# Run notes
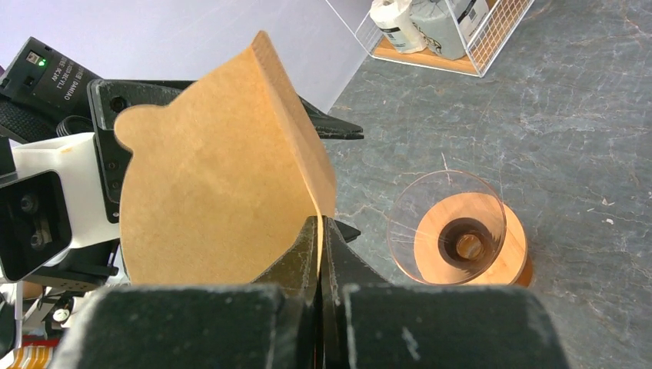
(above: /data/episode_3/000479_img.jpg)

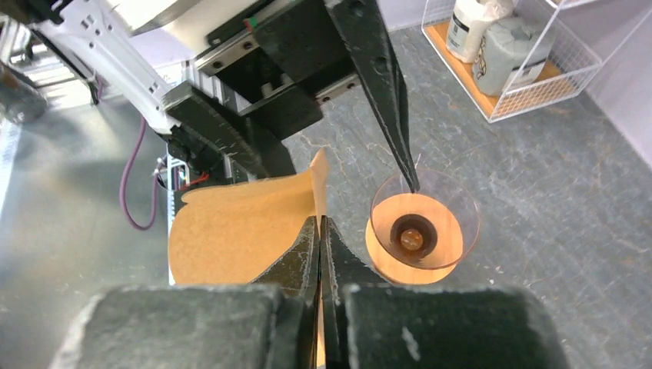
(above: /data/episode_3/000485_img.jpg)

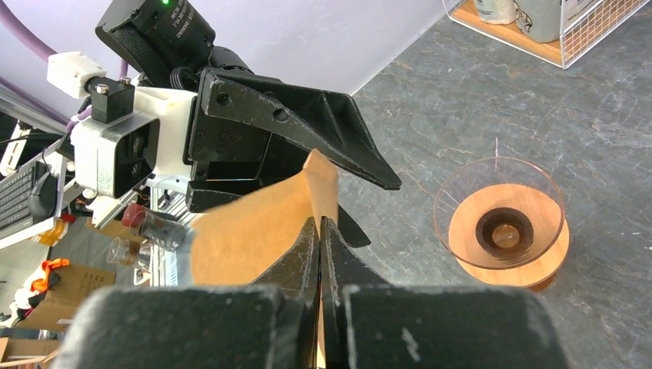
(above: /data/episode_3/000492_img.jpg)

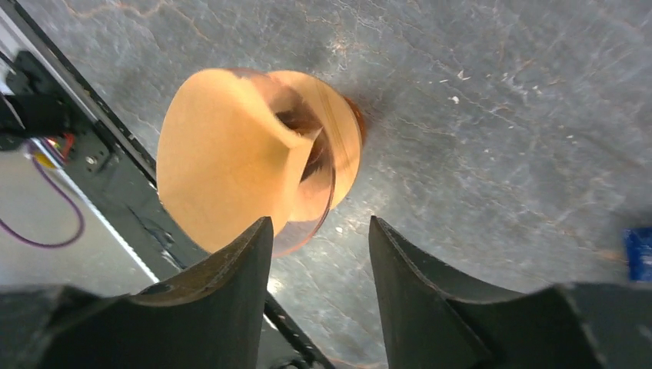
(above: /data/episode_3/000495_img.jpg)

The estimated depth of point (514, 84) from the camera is 33.1 cm.
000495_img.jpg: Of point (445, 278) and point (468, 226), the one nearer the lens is point (445, 278).
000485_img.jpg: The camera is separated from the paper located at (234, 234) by 15.2 cm.
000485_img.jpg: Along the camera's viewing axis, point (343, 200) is 60.4 cm out.
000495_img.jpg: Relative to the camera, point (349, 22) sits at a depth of 35.8 cm.
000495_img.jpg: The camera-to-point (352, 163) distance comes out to 25.1 cm.
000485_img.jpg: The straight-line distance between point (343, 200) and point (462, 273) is 23.1 cm.
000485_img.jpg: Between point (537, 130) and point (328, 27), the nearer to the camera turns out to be point (328, 27).
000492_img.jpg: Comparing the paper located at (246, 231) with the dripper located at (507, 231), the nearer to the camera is the paper.
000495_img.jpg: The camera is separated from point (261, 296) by 11.8 cm.
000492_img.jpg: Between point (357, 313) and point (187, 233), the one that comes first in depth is point (357, 313).
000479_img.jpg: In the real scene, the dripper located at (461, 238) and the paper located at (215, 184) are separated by 32.1 cm, point to point.
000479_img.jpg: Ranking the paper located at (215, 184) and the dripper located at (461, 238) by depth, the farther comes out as the dripper.
